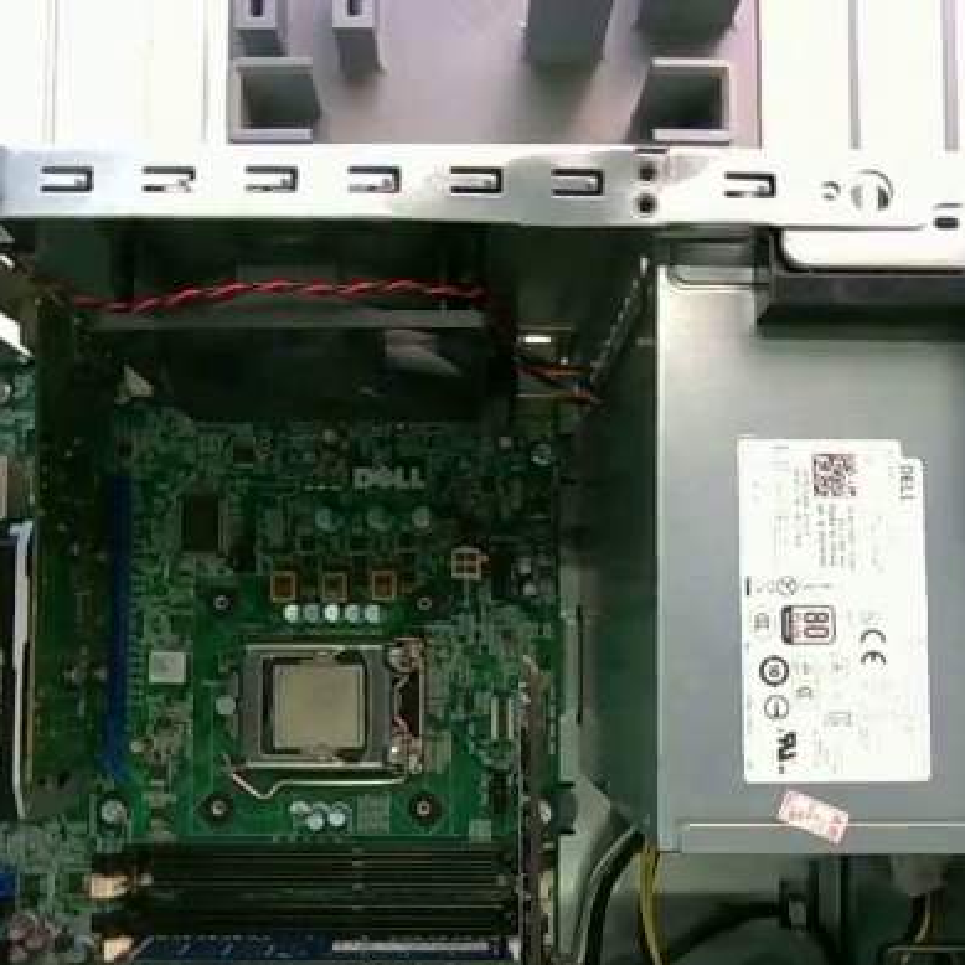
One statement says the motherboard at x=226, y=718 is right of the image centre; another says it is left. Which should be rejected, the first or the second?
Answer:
the first
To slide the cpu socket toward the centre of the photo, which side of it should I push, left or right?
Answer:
left
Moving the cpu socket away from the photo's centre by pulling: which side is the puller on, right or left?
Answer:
left
